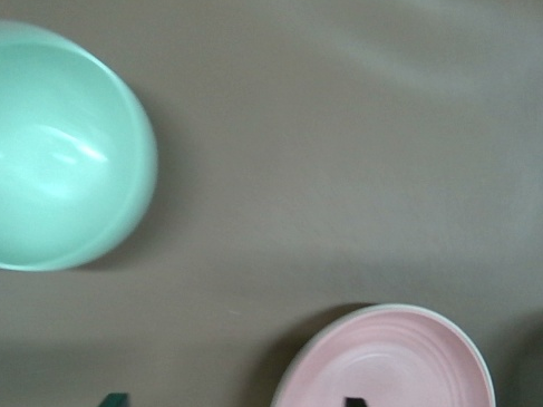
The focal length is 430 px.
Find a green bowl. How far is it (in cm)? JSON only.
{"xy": [30, 156], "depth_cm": 28.2}
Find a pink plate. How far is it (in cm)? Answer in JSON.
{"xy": [399, 357], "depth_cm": 34.2}
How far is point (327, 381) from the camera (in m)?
0.328
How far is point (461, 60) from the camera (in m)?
0.366
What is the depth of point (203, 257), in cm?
31.7
